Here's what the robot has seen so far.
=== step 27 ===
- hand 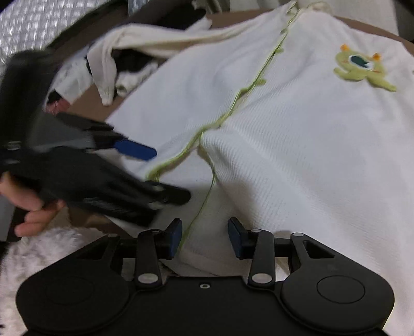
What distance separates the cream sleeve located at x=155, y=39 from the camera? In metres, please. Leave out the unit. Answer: 0.327
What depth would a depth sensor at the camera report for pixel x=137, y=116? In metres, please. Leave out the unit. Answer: 0.305
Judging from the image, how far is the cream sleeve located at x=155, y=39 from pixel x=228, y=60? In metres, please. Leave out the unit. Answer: 0.179
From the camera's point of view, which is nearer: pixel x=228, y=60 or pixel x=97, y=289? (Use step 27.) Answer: pixel x=97, y=289
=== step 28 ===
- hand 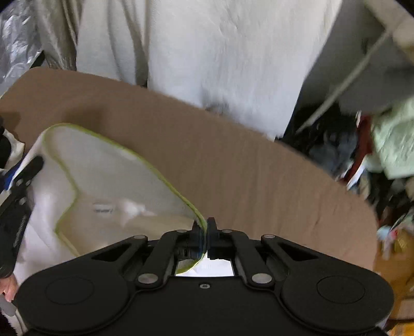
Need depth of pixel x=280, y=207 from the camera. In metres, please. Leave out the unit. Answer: 0.355
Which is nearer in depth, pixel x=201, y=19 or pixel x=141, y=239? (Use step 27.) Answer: pixel x=141, y=239
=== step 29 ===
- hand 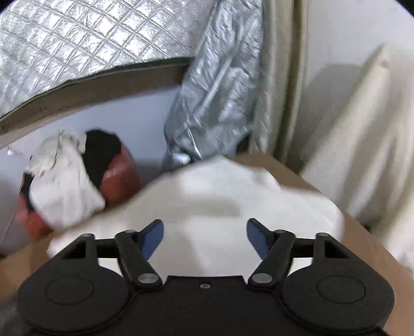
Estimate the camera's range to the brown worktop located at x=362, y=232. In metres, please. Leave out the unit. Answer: 0.454
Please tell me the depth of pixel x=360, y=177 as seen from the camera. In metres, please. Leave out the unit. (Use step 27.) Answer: 0.131
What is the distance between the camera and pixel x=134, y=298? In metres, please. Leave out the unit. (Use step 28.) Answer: 0.046
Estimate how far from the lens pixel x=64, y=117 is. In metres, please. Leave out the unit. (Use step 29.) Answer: 0.554
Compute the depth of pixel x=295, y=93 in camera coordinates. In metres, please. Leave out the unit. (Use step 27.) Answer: 0.192
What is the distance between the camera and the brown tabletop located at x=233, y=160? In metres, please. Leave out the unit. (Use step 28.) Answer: 0.365
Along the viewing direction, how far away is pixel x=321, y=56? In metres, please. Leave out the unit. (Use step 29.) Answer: 0.691
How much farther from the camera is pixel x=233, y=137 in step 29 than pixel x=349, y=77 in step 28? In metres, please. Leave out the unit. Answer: 0.488
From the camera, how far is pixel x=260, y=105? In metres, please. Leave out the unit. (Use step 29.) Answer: 0.857
